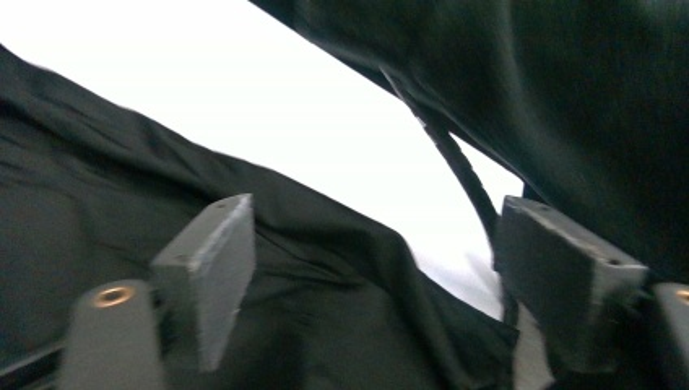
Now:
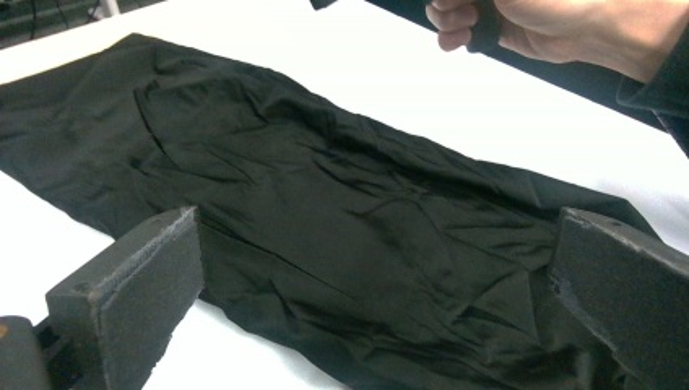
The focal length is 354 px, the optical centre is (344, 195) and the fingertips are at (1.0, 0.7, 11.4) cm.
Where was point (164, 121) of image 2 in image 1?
out of view
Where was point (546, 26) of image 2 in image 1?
out of view
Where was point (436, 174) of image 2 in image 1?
[121, 160]
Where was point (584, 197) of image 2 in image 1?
[336, 218]
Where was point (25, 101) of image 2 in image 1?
out of view
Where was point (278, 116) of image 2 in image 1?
out of view
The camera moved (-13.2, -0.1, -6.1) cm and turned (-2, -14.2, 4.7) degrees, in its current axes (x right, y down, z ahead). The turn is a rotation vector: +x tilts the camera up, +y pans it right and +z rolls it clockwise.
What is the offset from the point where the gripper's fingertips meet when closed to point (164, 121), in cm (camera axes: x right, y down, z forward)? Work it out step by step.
In image 1: out of view, so can't triangulate
Estimated depth ≈ 24.3 cm
Right of the camera = (x − centre x) × depth / focal length = (164 − 344) × 24.3 / 354 = -12.4 cm
Down from the camera = (y − centre y) × depth / focal length = (121 − 195) × 24.3 / 354 = -5.1 cm
From the fingertips = (right, down, depth) − fingertips = (-12.4, -5.1, 24.3) − (1.0, 0.7, 11.4) = (-13.4, -5.8, 12.9) cm
Between the fingers? no
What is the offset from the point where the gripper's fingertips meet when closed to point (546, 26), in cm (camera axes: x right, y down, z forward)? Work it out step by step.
In image 1: out of view, so can't triangulate
Estimated depth ≈ 21.5 cm
Right of the camera ≈ 12.4 cm
Down from the camera ≈ -10.4 cm
From the fingertips = (right, down, depth) − fingertips = (12.4, -10.4, 21.5) − (1.0, 0.7, 11.4) = (11.4, -11.1, 10.1) cm
Between the fingers? no
